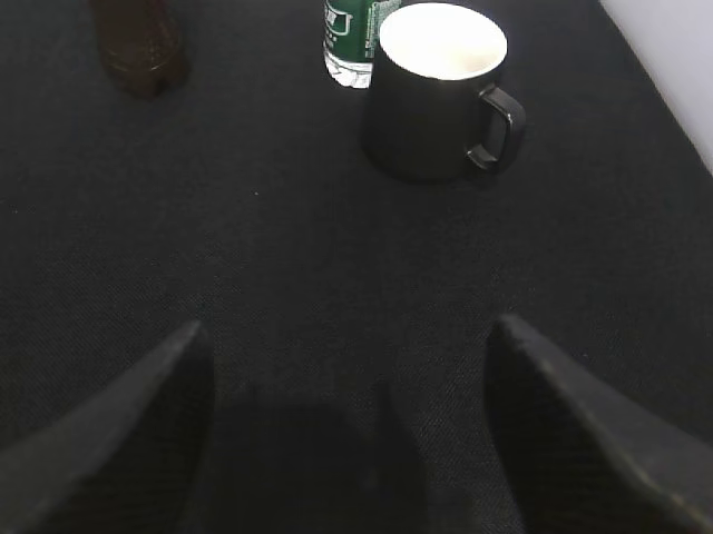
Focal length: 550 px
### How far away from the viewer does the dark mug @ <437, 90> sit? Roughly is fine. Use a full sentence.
The distance between the lens and the dark mug @ <437, 90> is 30 centimetres.

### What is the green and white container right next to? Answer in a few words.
the black mug

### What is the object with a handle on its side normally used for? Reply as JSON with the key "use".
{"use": "holding drinks"}

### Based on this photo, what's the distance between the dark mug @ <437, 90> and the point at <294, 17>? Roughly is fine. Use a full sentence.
The Euclidean distance from the dark mug @ <437, 90> to the point at <294, 17> measures 20 centimetres.

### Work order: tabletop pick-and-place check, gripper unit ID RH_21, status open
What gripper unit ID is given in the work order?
The gripper unit ID is RH_21.

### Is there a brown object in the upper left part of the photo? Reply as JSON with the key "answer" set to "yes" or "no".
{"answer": "yes"}

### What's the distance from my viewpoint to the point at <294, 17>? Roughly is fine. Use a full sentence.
As far as I can tell, the point at <294, 17> is 44 centimetres from the camera.

